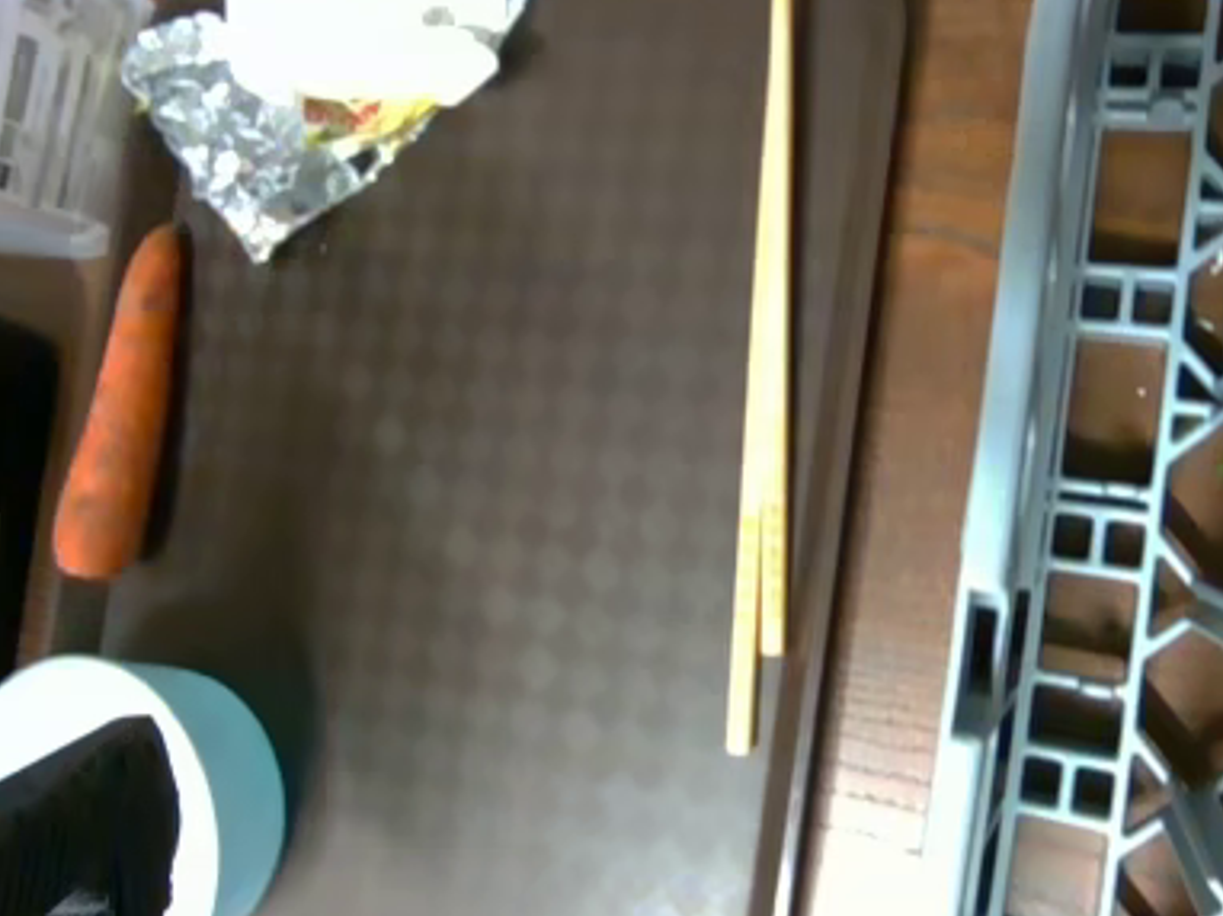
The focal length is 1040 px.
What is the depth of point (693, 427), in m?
0.337
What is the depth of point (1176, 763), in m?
0.286
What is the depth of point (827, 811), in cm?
31.4
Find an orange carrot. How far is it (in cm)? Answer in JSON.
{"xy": [107, 494], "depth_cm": 37.7}
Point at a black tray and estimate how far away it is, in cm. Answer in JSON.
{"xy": [433, 568], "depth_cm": 36.1}
